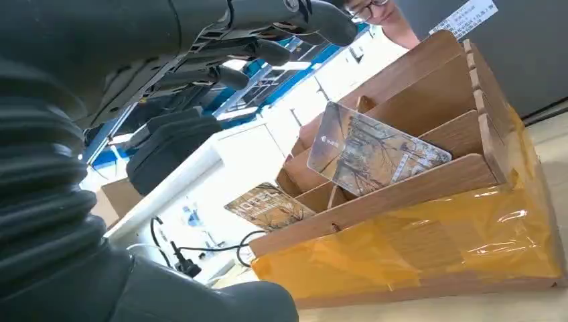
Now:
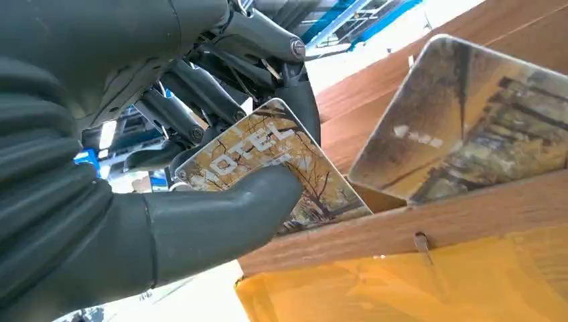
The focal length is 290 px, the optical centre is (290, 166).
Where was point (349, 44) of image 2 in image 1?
[256, 107]
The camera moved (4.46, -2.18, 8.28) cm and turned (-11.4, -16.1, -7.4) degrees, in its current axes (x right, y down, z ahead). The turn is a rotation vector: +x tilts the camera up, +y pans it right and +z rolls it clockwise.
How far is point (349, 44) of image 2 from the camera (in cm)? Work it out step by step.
Same point in image 1: (256, 107)
Lens distortion: small
With the camera's turn undone = (256, 107) rotated by (11.4, 16.1, 7.4) degrees = (351, 43)
Disparity in x = 351 - 349 = 2 px, too small to triangulate
Estimated depth ~ 450.0 cm
